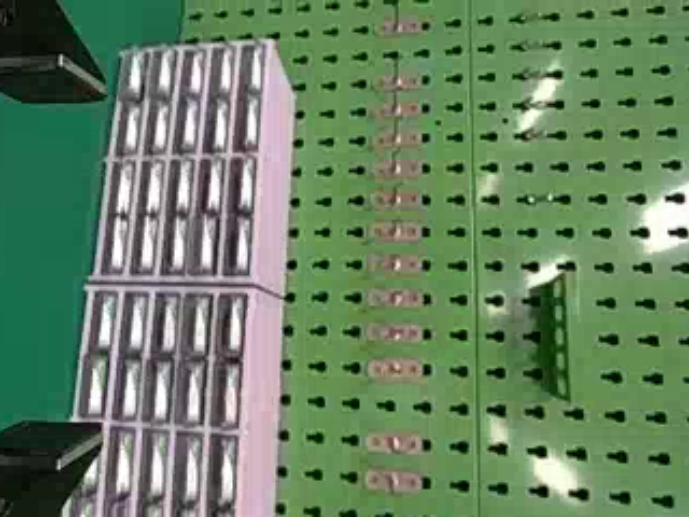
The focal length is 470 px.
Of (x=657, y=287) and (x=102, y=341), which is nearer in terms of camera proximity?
(x=102, y=341)

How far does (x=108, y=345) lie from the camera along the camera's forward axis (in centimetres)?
55.2

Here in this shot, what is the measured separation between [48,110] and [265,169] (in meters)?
0.256

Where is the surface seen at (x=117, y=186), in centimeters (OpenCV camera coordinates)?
(-30.0, -9.5, 60.0)

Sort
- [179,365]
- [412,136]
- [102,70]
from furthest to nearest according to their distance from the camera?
1. [412,136]
2. [102,70]
3. [179,365]

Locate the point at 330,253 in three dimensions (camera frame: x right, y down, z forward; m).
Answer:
(-0.022, -0.008, 0.709)

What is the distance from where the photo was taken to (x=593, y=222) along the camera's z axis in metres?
0.674

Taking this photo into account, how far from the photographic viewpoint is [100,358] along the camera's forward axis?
21.60 inches

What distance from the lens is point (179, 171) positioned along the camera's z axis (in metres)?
0.594

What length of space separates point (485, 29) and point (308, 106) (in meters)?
0.308

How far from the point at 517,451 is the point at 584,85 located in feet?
1.786

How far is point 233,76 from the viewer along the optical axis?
61.2 centimetres

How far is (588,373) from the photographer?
25.03 inches

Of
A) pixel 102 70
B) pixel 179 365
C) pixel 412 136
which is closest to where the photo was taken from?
pixel 179 365

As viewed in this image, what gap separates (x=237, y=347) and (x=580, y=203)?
1.704ft

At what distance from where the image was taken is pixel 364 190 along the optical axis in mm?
722

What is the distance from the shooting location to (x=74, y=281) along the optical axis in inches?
21.86

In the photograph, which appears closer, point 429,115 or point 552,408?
point 552,408

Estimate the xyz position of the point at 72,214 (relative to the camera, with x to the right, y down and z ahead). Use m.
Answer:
(-0.333, -0.054, 0.552)

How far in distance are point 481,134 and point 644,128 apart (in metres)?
0.232

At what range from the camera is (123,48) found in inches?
25.70

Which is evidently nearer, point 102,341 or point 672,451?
point 102,341

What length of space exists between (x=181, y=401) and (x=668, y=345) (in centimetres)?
63.0
